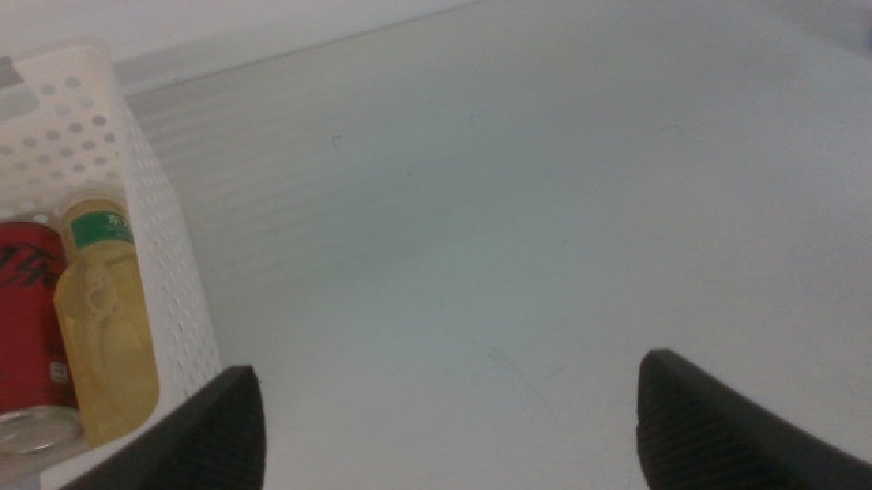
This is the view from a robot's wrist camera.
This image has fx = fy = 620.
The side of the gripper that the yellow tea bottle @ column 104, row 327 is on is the left.
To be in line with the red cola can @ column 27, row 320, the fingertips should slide 9 in to the left.
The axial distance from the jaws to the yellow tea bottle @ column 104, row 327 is 8 in.
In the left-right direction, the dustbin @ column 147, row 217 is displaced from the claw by 6 in to the left.
